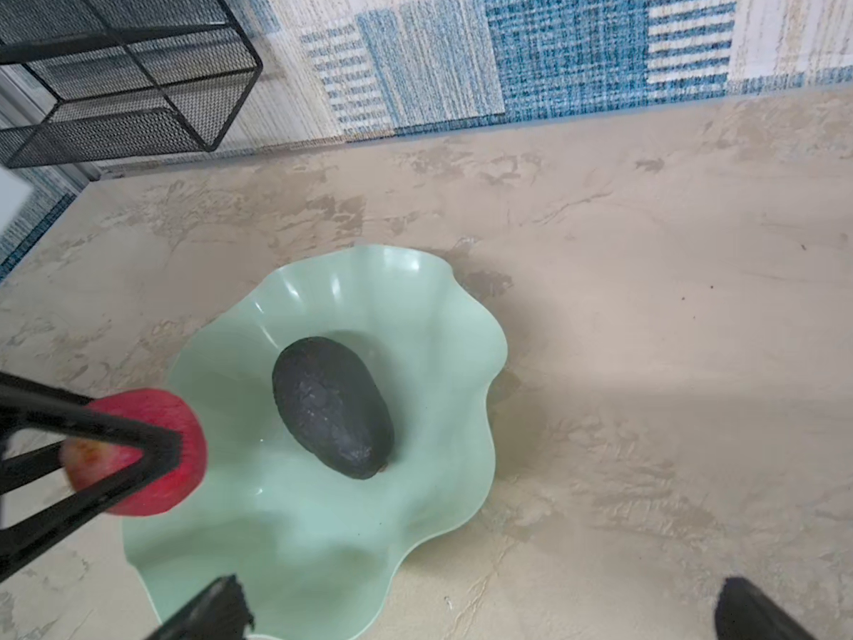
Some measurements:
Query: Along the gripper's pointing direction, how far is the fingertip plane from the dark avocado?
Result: 16.8 cm
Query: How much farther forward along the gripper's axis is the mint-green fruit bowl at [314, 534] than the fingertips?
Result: 14.8 cm
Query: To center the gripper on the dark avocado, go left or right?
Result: left
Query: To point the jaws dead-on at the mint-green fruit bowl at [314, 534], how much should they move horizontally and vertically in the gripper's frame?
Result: 9.7 cm left; 14.1 cm down
